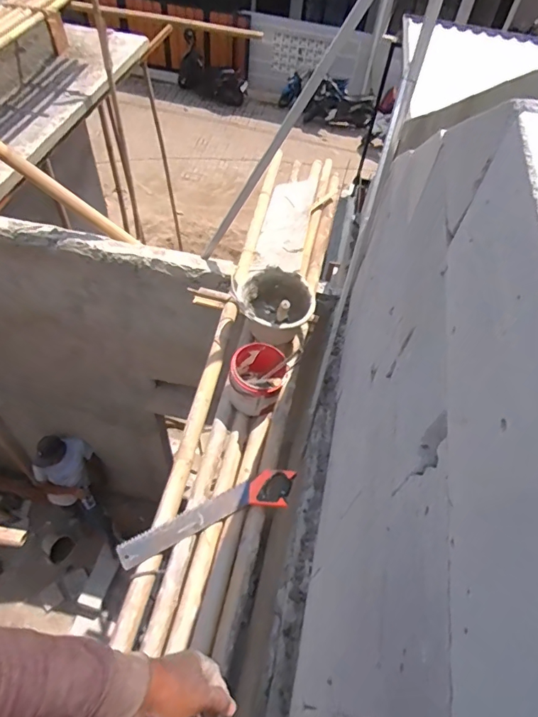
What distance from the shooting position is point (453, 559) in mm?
392

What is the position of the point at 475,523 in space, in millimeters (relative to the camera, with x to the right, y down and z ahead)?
(166, 133, 365)

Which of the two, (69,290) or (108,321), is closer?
(69,290)

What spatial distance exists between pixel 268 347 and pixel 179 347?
1.12m

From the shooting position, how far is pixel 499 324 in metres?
0.41

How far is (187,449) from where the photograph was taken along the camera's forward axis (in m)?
1.51

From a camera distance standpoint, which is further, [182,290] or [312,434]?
[182,290]

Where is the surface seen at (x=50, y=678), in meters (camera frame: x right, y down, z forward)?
(-0.188, 0.275, 0.390)

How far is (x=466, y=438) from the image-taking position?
1.379 feet

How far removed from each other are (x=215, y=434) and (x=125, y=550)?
0.42 meters

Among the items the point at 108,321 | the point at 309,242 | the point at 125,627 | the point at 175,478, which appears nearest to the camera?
the point at 125,627

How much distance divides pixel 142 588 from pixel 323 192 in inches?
73.36

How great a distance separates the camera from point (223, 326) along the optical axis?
1765 millimetres

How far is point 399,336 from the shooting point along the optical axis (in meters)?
0.81

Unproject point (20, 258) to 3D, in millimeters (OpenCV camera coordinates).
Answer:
(-984, -395, 1799)

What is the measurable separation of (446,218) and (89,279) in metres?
1.73

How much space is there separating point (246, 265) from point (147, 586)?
1.24 meters

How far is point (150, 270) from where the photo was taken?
2.05 m

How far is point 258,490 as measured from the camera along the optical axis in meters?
1.39

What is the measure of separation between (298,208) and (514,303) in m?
1.84

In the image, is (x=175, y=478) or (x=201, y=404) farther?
(x=201, y=404)

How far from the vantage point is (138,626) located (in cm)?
119.5

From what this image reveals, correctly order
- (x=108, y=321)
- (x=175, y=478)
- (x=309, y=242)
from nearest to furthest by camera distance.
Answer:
(x=175, y=478) → (x=309, y=242) → (x=108, y=321)
